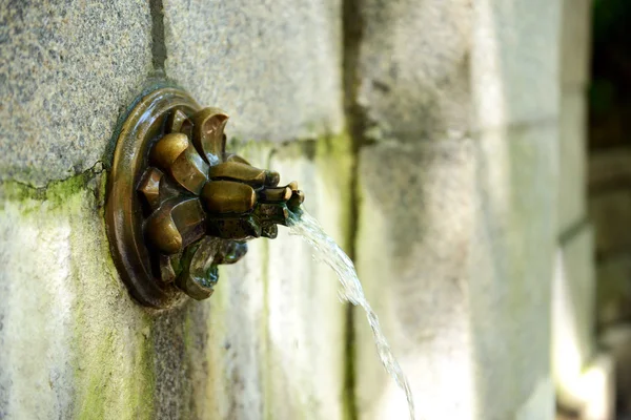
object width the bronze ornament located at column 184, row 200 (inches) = 5.8
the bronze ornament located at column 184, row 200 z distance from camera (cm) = 75.9
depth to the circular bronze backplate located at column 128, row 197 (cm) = 72.8
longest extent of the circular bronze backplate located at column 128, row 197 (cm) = 14.1
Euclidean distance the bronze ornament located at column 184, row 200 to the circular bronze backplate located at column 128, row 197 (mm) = 47
